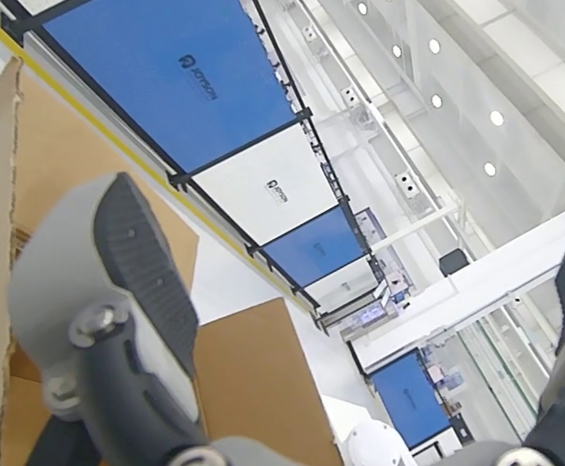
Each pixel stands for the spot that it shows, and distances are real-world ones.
Question: Please give distance of the spot at pixel (307, 293) from the spot at pixel (195, 12). Reply in plain English.
Answer: Just about 441 cm.

Question: The spot at pixel (259, 257) and the spot at pixel (303, 130): distance? Reply in plain English.
Answer: 194 cm

Question: Hey, which is nearer the camera, the spot at pixel (195, 12) or the spot at pixel (259, 257)? Reply in plain English.
Answer: The spot at pixel (195, 12) is closest.

Question: From the camera's point of view, is the spot at pixel (303, 130) more than 100 cm away? Return a boolean.
Answer: true

Question: does the spot at pixel (307, 293) sit closer to the lens than the spot at pixel (209, 99) does
Return a boolean.
Answer: false

Question: How far away does the spot at pixel (386, 49) sit from the point where this was shot? Reply in plain English.
Answer: It's about 1101 cm away.

Question: How far does the camera sit from the spot at pixel (1, 161)? Reply in plain English.
Answer: Roughly 24 cm from the viewpoint.

